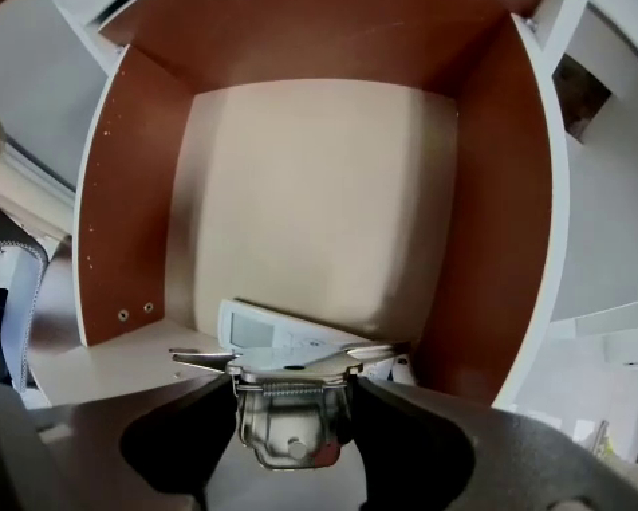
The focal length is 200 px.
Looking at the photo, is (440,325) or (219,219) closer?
(440,325)

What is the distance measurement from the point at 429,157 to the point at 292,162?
11.7 cm

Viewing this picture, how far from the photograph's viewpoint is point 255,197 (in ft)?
0.59

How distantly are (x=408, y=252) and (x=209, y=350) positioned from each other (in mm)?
208

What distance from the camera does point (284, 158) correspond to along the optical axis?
17.5 centimetres

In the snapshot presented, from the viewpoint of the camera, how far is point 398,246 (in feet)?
0.54

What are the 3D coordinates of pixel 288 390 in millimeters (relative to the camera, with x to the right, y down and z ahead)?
(-11, 54, 70)

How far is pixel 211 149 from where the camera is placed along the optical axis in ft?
0.60

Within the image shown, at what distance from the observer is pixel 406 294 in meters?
0.17

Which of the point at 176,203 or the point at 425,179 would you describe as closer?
the point at 425,179

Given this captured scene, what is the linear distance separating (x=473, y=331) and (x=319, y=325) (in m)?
0.12

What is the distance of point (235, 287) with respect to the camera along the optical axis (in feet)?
0.60

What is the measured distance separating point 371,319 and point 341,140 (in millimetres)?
158

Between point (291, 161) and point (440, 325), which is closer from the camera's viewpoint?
point (440, 325)

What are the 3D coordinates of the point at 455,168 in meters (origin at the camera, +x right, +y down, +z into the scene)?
(0.117, -0.076, 0.156)

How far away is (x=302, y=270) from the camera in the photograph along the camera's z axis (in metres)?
0.17

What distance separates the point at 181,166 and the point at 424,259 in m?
0.25

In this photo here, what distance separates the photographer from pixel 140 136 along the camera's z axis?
0.12 meters

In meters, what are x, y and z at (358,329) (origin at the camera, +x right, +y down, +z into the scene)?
(0.036, 0.064, 0.171)

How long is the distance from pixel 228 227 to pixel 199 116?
0.13 meters

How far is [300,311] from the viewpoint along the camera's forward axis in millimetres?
176
